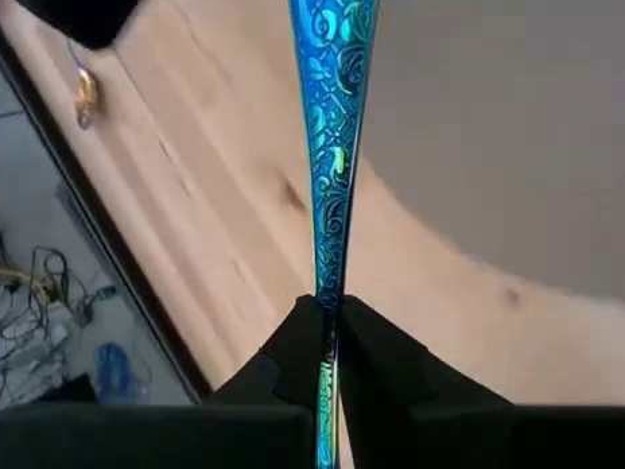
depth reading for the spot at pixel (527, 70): 249 millimetres.
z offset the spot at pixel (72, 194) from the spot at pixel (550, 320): 227 millimetres.
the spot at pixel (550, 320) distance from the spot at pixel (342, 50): 255 millimetres.
